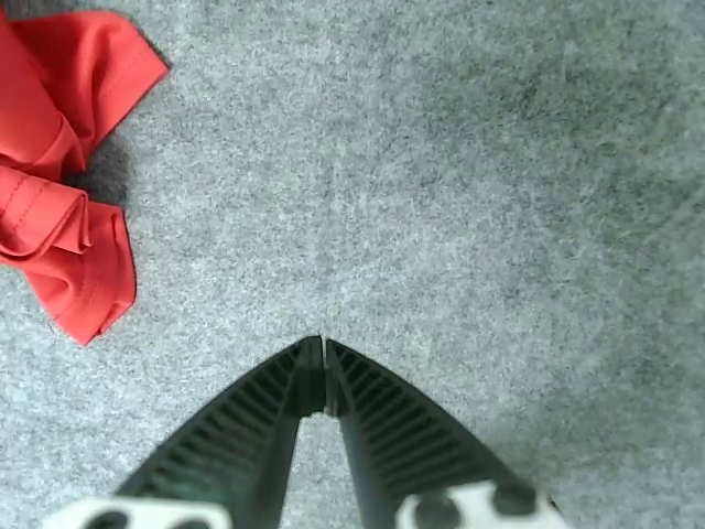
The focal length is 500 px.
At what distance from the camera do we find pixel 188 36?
0.204m

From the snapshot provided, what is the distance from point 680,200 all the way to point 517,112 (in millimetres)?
81

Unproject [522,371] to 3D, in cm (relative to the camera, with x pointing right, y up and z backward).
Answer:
(8.2, -5.1, -23.8)

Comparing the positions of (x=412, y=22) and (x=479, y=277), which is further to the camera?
(x=479, y=277)

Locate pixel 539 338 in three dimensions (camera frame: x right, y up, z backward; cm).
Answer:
(8.8, -3.4, -23.3)

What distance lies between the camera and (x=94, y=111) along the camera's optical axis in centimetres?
20.9

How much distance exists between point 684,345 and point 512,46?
6.19 inches

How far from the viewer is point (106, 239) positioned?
0.718ft

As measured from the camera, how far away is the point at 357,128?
212 mm

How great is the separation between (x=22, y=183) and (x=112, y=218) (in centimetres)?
4.3

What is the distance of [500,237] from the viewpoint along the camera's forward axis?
8.73 inches

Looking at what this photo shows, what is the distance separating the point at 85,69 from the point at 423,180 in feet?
0.474

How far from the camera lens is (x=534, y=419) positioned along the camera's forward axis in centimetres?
24.4

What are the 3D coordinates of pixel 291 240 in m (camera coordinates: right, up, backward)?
(-0.027, 0.011, -0.225)

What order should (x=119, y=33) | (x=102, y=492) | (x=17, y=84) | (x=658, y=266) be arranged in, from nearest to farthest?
1. (x=17, y=84)
2. (x=119, y=33)
3. (x=658, y=266)
4. (x=102, y=492)

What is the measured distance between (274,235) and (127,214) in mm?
67

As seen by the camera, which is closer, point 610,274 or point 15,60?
point 15,60

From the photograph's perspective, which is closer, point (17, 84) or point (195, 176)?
point (17, 84)

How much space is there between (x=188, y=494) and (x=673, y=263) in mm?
225

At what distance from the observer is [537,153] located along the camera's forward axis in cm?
21.2

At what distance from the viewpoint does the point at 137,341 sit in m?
0.242

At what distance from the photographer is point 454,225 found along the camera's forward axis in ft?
0.725

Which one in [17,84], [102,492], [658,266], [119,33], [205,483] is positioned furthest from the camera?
[102,492]
